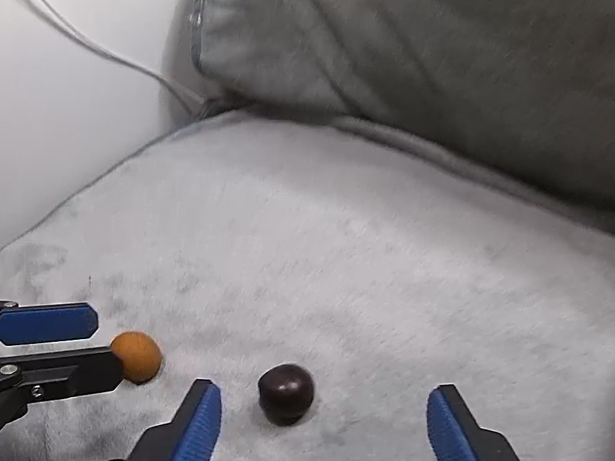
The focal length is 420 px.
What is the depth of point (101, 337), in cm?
22.2
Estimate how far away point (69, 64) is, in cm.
30.5
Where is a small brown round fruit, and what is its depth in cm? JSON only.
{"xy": [141, 356], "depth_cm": 19.1}
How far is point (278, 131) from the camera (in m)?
0.369
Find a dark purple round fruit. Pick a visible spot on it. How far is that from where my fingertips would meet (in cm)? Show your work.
Where the fingertips would meet: at (323, 398), depth ≈ 12.9 cm
Dark purple round fruit: at (285, 389), depth ≈ 16.5 cm
Forward = object depth − fingertip depth = 16.5 − 12.9 = 3.6 cm
Right of the fingertips ≈ -1.5 cm
Down from the fingertips ≈ 0.6 cm
Total distance = √(forward² + right² + down²) = √(3.6² + (-1.5)² + 0.6²) = 3.9 cm
